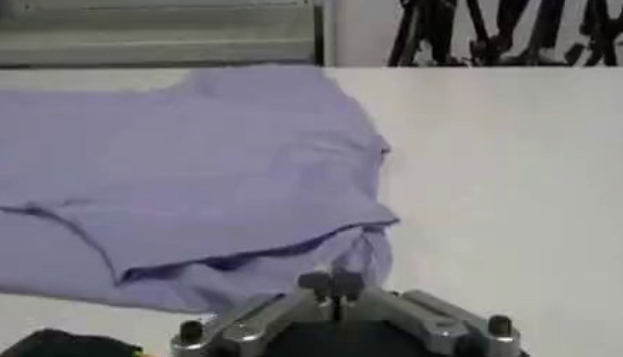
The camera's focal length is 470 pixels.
The actual distance between the spot at (525, 223) and the hem located at (271, 274) is close to 16 cm.
In camera coordinates, the hem located at (271, 274) has a depth of 25 cm.
The picture puts the spot at (525, 223) at a depth of 29 cm.
The offset in depth of the spot at (478, 143) relative to the spot at (531, 242) is 11 cm.
